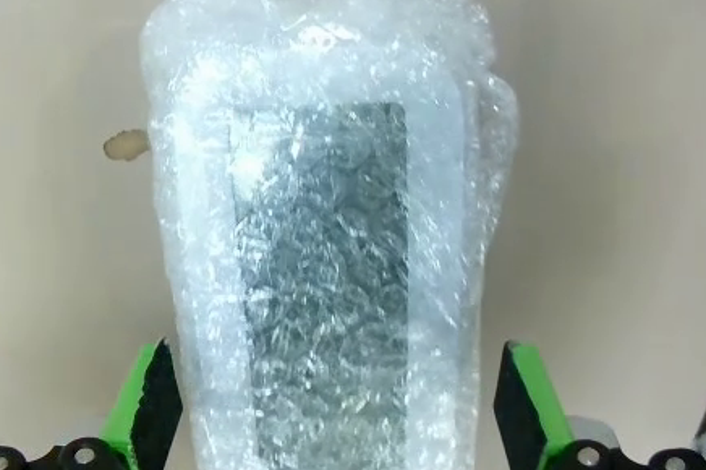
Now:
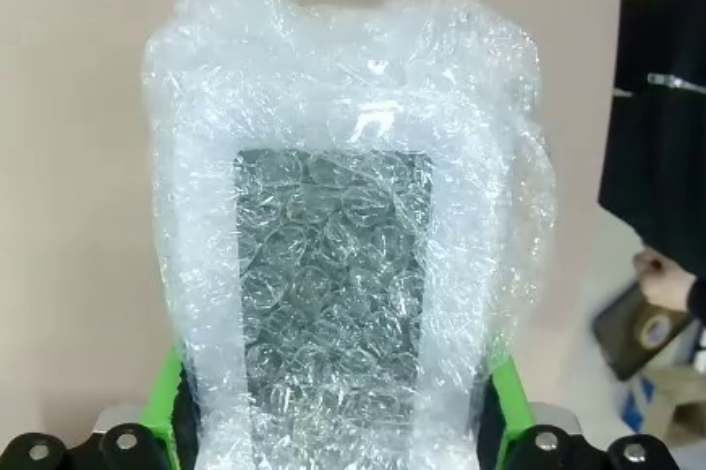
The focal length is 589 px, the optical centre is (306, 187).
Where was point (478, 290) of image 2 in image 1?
moved
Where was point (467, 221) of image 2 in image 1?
moved
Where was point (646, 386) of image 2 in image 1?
out of view
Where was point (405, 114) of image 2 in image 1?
moved
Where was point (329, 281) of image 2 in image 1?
moved
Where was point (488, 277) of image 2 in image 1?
moved
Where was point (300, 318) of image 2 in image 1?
moved
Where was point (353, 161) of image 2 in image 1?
moved
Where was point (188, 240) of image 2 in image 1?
moved
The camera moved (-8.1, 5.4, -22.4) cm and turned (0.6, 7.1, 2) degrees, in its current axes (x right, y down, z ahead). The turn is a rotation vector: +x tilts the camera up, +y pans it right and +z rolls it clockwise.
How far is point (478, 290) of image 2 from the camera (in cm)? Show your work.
Same point in image 1: it moved, so can't triangulate
Estimated depth ≈ 11.7 cm
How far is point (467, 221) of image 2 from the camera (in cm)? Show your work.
Same point in image 1: it moved, so can't triangulate
Estimated depth ≈ 11.3 cm
